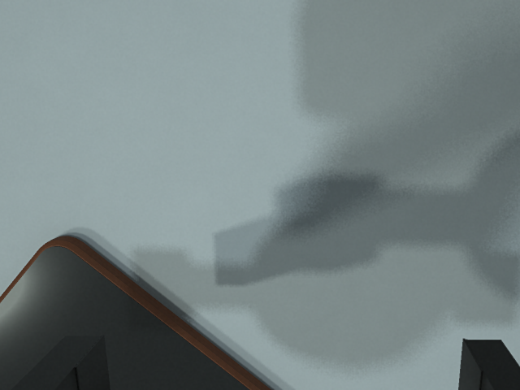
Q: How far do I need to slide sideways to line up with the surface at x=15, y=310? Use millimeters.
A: Left 112 mm
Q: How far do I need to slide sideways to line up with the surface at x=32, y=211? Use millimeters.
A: Left 105 mm
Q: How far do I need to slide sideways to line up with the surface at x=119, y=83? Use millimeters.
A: Left 65 mm
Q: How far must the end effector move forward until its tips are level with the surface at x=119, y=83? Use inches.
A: 2.4 in
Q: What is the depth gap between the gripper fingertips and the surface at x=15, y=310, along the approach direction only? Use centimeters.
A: 5.3 cm
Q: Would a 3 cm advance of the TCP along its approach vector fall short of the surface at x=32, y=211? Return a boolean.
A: True
